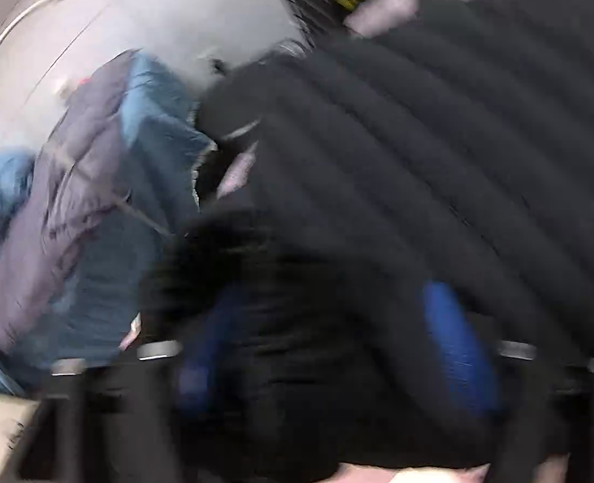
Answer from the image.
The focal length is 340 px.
Please identify which of pixel (192, 68) and pixel (84, 229) is nearest the camera. Use a full sentence. -> Looking at pixel (192, 68) and pixel (84, 229), what sits nearer the lens is pixel (84, 229).
What's the spatial distance between pixel (229, 6) and pixel (84, 229) in m? Use a full sentence. -> The vector from pixel (229, 6) to pixel (84, 229) has a length of 0.924m.
nearer the camera? pixel (201, 110) or pixel (170, 82)
Use a full sentence. -> In the depth comparison of pixel (201, 110) and pixel (170, 82), the closer one is pixel (170, 82).
